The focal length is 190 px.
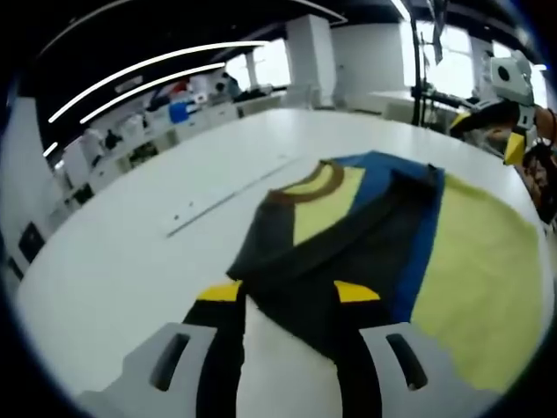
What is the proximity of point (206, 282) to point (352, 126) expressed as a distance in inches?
21.88

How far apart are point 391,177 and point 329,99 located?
13.120ft

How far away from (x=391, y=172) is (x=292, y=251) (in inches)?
7.95

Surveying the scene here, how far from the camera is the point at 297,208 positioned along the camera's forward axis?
0.740ft

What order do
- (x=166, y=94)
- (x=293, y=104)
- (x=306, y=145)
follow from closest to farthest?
1. (x=306, y=145)
2. (x=293, y=104)
3. (x=166, y=94)

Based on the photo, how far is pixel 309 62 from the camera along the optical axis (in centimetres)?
320.7

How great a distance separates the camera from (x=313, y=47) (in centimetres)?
287.6

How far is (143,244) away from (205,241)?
0.374 feet

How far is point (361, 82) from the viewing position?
3.36 meters

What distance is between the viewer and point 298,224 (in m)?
0.20

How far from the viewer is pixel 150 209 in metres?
0.30

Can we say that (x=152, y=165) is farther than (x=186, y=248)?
Yes

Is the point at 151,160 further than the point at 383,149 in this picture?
Yes

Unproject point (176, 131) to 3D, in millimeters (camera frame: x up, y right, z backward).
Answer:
(836, -1127, -1704)

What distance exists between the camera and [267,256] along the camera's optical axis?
172mm

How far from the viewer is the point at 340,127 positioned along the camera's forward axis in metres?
0.50

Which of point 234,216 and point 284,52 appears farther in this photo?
point 284,52

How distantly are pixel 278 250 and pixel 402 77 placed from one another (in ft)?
15.04

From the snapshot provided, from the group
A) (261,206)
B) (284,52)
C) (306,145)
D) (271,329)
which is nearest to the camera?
(271,329)

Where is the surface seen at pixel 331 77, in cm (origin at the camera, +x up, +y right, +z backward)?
(301.0, 118.4, -340.6)

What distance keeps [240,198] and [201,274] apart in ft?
0.43

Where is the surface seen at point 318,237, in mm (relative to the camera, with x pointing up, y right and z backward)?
(-28, 40, -180)

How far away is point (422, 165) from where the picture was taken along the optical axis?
239 millimetres
